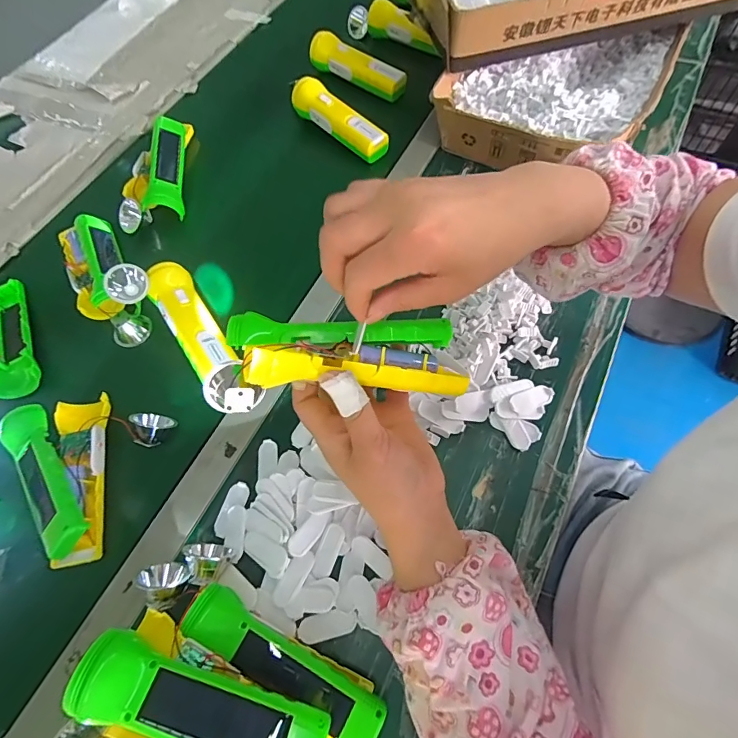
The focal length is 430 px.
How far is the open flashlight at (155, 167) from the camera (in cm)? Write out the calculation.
Opposite edges: (161, 115), (148, 223)
True span ≈ 15.4 cm
Span in the image = sqrt((161 - 148)^2 + (223 - 115)^2) = 109 px
Depth = focal length * true span / span in the image = 430 * 15.4 / 109 = 60.8 cm
